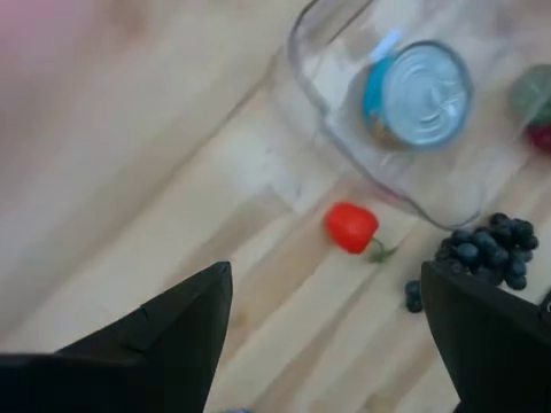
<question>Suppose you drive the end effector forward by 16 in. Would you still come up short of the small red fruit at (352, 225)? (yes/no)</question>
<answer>No.</answer>
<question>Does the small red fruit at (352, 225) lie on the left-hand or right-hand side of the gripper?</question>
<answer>Right.</answer>
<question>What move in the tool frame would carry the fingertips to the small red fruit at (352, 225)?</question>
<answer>1.4 in to the right / 2.3 in down / 7.2 in forward.</answer>
